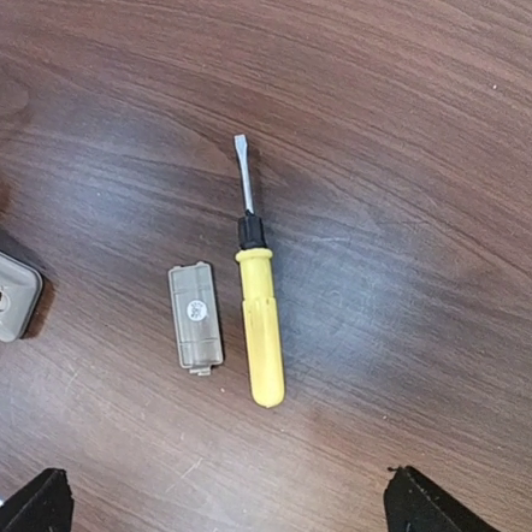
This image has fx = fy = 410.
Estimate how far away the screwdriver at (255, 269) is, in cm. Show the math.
Physical span ≈ 14.9 cm
Edge pixels: (243, 134), (268, 406)
Span in pixels = sqrt((268 - 243)^2 + (406 - 134)^2) = 273 px
Depth = focal length * physical span / span in pixels = 410 * 14.9 / 273 = 22.4 cm
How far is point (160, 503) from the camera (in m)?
0.218
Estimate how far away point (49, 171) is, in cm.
25.3
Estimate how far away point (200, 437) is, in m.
0.219
